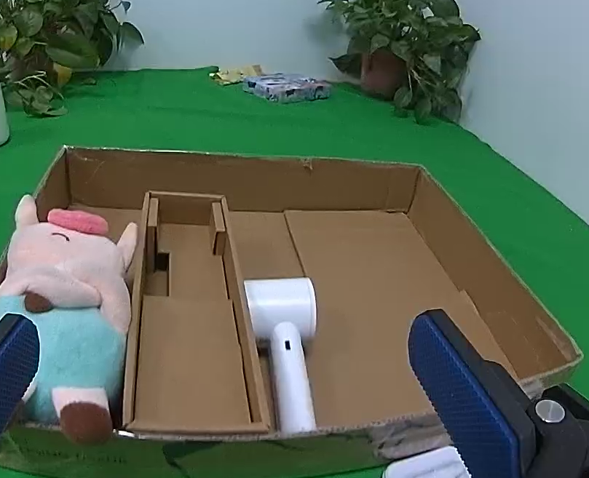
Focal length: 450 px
Where in the image can you see a white hair dryer? Write "skip" for anything that's not in the picture.

x=282, y=335

Is there a small patterned box in view?

Yes

Work out how far the shallow cardboard box at x=497, y=262 is from the camera's viewpoint. Write "skip" for anything that's not in the picture.

409 mm

Depth to the pink pig plush, please. Write "skip" for anything that's not in the picture.

242 mm

